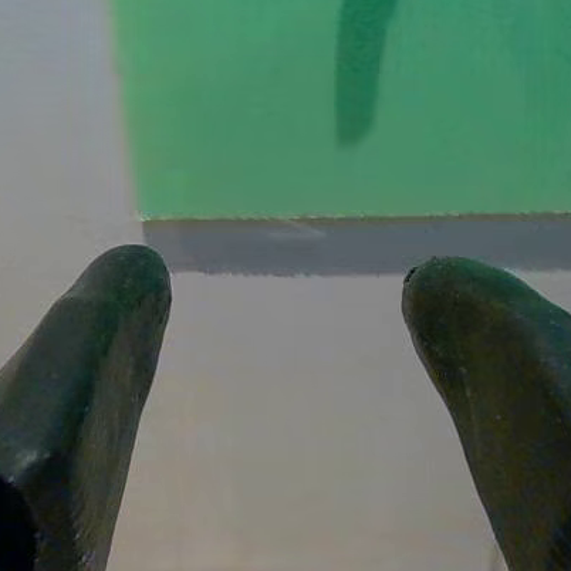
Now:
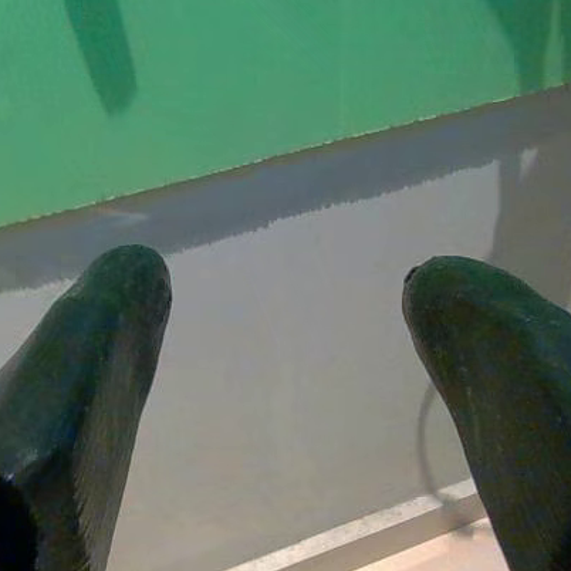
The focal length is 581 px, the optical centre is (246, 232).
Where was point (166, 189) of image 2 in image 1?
[359, 220]
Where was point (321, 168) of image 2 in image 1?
[507, 234]
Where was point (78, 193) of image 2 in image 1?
[285, 205]
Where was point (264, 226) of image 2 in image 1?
hidden
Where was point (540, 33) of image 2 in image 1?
out of view
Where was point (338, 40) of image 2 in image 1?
[570, 119]
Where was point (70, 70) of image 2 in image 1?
[321, 97]
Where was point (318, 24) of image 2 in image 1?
[557, 101]
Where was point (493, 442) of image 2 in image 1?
on the gripper
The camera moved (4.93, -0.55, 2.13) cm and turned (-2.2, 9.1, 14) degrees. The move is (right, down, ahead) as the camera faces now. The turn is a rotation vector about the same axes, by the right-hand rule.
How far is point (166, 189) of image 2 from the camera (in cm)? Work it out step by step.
In image 1: (359, 220)
Lens distortion: small
Without the rotation = (359, 220) rotated by (2.2, -9.1, -14) degrees = (258, 183)
Shift in x = 258 - 166 = 92 px
Pixels from centre = 258 - 246 = 12 px
Depth = (focal length * move right - pixels from centre * move ahead) / shift = (581 * 4.93 - 12 * 2.13) / 92 = (2864.33 - 25.56) / 92 = 2838.77 / 92 = 30.9 cm
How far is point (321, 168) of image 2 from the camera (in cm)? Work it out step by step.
In image 1: (507, 234)
Lens distortion: small
Without the rotation = (507, 234) rotated by (2.2, -9.1, -14) degrees = (395, 163)
Shift in x = 395 - 321 = 74 px
Pixels from centre = 395 - 246 = 149 px
Depth = (focal length * move right - pixels from centre * move ahead) / shift = (581 * 4.93 - 149 * 2.13) / 74 = (2864.33 - 317.37) / 74 = 2546.96 / 74 = 34.4 cm
